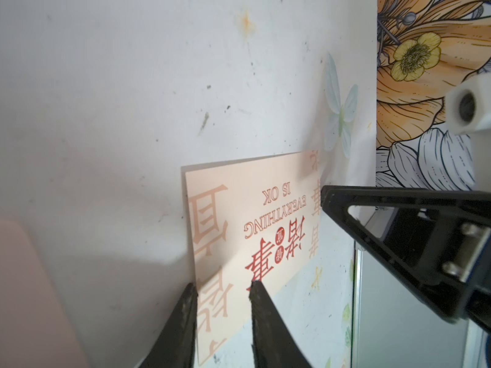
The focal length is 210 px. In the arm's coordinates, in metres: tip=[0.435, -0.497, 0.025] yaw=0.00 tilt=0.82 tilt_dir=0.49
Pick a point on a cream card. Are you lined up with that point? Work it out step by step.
Cream card: pixel (254, 202)
Spot straight below the gripper: (207, 281)
Error right in the image ≈ 0.037 m
Error up in the image ≈ 0.033 m
Image right, in the arm's axes = (cos(yaw), sin(yaw)) = (cos(0.00), sin(0.00)) = (1.000, 0.000)
Image up, in the arm's axes = (-sin(yaw), cos(yaw)) = (0.000, 1.000)
Move = error right × image right + error up × image up = 0.037 × (1.000, 0.000) + 0.033 × (0.000, 1.000) = (0.037, 0.033) m
Goal = tip + move = (0.435, -0.497) + (0.037, 0.033) = (0.472, -0.464) m
Length of the move = √(0.037² + 0.033²) = 0.050 m
Lined up (within 0.02 m)? 0.050 ≥ 0.02, so no
